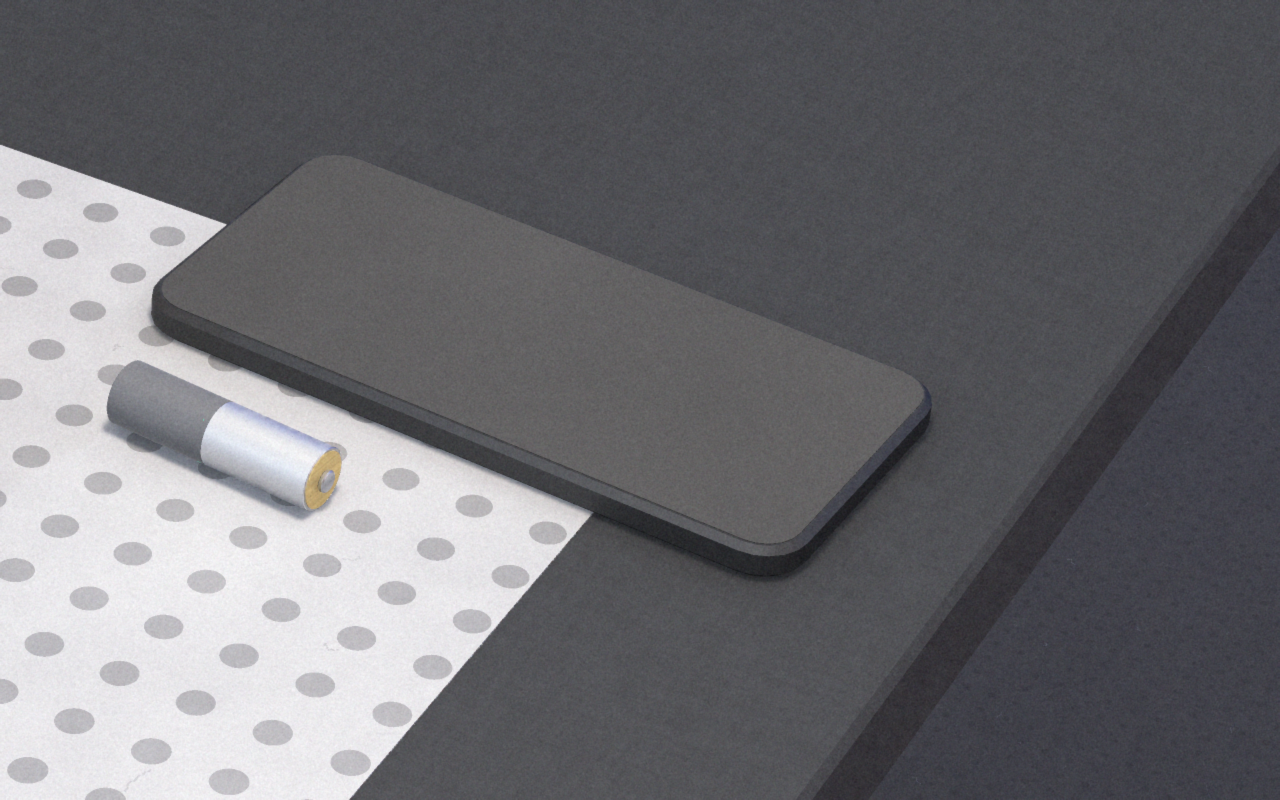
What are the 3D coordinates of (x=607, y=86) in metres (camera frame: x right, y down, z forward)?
(-0.008, -0.074, 1.141)

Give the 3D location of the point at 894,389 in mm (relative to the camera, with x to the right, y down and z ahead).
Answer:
(54, -2, 1037)

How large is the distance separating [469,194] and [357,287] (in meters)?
0.059

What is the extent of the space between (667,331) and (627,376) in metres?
0.020

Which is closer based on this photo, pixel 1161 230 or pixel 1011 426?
pixel 1011 426

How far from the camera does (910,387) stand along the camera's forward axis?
1.038 m

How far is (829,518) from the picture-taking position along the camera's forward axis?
3.281 ft

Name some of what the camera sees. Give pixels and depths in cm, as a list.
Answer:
- battery (224, 435): 99.6 cm

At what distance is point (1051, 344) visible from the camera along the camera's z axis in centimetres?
107.1

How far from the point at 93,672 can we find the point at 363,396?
0.334 ft

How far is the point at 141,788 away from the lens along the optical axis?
92.2 centimetres

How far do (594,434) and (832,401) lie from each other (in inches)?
2.12

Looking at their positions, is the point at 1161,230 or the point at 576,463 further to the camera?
the point at 1161,230

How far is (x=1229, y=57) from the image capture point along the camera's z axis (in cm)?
117.8

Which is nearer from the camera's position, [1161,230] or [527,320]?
[527,320]

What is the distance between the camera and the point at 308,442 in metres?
0.992

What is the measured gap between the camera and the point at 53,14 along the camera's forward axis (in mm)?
1145

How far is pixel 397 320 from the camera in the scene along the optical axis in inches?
40.98
